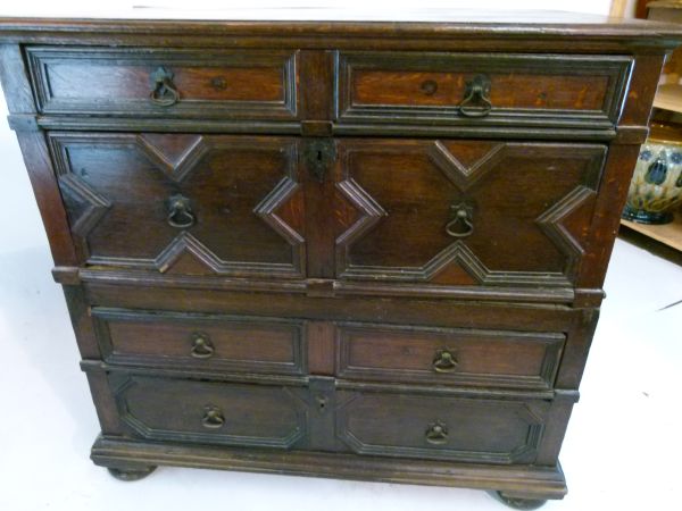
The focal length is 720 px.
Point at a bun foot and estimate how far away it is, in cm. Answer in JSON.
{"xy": [131, 472], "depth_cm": 142.2}
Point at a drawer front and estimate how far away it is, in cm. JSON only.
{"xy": [482, 89], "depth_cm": 105.5}
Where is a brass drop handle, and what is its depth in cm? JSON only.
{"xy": [476, 98], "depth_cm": 106.3}
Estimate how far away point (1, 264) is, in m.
1.872
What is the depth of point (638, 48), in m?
1.020
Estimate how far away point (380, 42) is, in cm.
103.6
